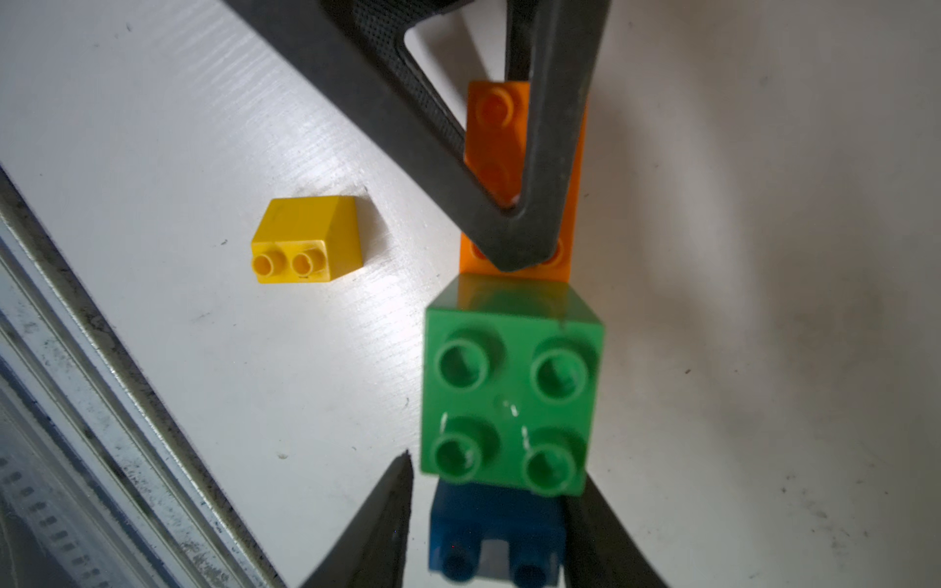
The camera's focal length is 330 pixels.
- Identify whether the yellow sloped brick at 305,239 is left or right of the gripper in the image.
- Going by the photo, left.
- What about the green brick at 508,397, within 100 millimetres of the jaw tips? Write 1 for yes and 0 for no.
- 1
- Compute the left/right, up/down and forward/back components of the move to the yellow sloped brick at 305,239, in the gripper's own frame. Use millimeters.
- You'd move 67 millimetres left, 47 millimetres up and 59 millimetres forward.
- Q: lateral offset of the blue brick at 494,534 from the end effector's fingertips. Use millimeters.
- Probably 4 millimetres right.
